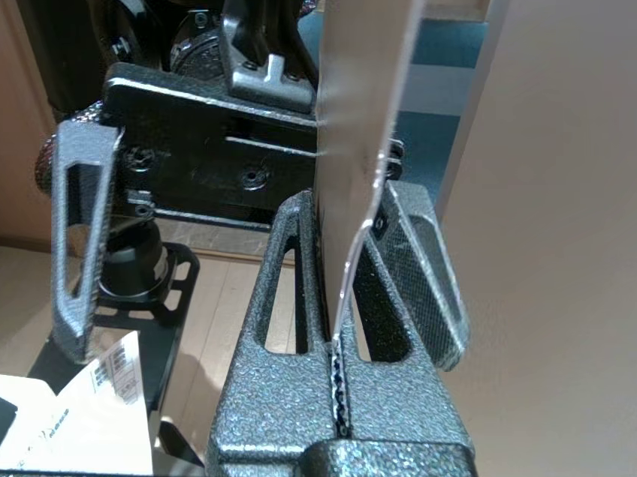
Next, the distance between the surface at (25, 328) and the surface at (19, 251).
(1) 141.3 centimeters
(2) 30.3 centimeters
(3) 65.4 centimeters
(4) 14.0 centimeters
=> 2
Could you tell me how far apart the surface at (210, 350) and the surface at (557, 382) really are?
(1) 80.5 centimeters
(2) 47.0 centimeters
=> 1
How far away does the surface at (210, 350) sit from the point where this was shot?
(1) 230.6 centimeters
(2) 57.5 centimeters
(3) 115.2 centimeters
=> 3
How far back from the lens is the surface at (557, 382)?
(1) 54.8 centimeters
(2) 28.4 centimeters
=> 1
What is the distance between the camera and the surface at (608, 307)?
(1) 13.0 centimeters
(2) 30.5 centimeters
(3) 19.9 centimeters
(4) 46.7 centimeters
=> 4
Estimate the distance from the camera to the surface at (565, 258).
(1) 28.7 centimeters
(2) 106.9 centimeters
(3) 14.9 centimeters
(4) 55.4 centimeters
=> 4
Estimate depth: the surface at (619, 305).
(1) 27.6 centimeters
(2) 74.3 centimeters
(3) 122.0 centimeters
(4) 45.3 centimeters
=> 4
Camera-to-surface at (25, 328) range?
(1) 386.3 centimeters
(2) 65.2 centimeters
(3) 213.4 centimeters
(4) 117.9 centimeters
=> 4
